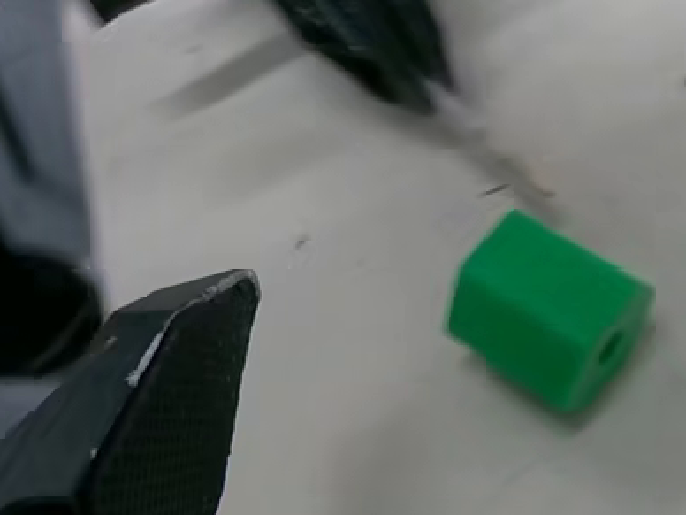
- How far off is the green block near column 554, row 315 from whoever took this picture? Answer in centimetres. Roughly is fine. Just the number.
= 12
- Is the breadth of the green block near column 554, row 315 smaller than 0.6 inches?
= no
